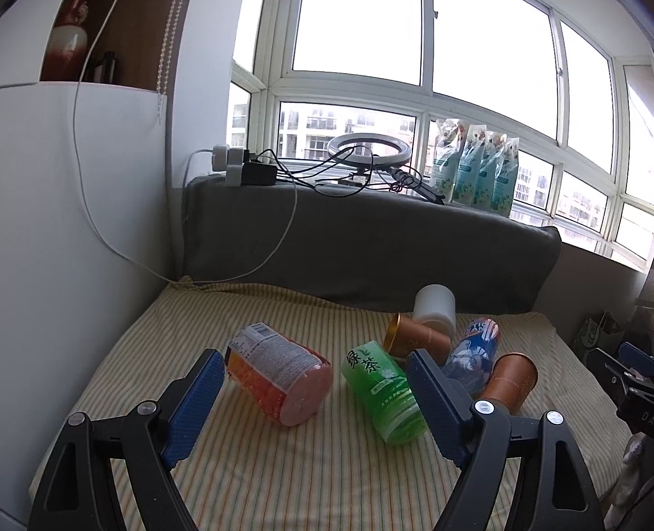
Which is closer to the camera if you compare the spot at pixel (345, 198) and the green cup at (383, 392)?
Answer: the green cup at (383, 392)
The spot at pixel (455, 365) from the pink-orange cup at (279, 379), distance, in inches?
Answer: about 9 inches
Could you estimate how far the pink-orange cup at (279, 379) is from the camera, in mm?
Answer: about 225 millimetres
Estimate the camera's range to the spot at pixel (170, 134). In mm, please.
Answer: about 432 millimetres
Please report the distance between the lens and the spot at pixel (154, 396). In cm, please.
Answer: about 25 centimetres
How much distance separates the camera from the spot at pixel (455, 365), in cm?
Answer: about 30 centimetres
